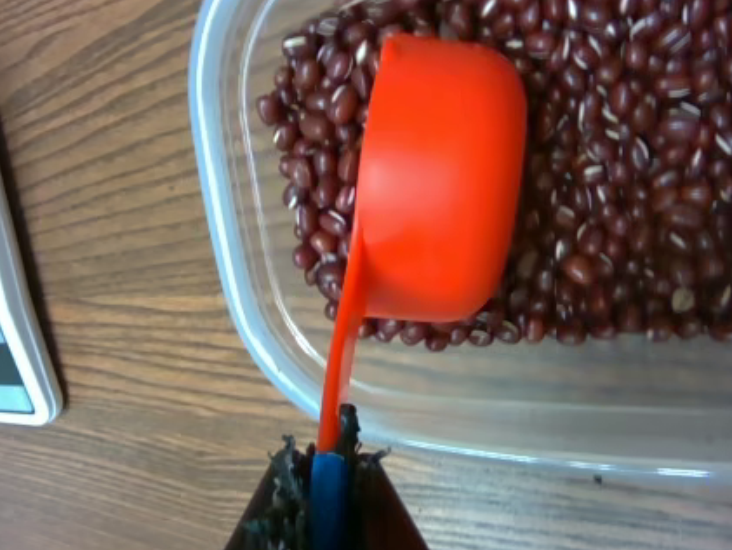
Looking at this photo, what's the depth of point (604, 20) in cm?

12.6

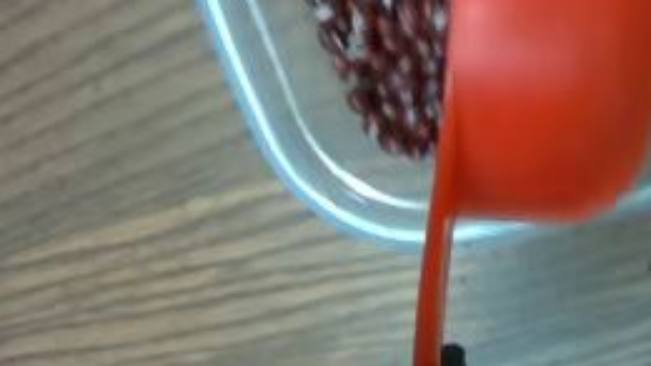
Looking at this photo, what's the depth of point (539, 329) in cm?

25.8

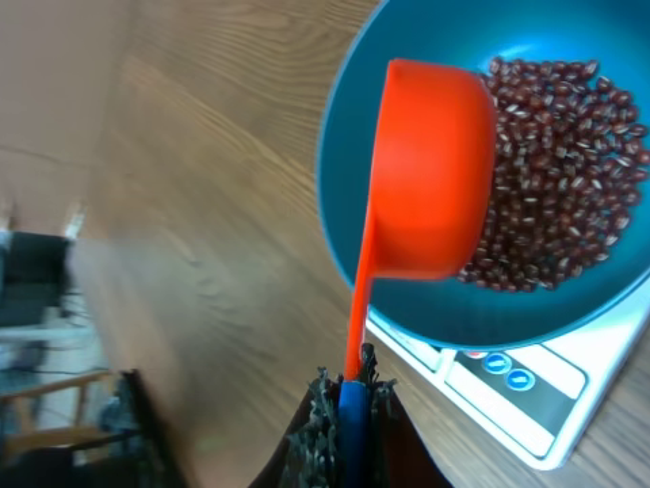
Looking at this photo, what's the depth of point (576, 464) in cm?

21.4

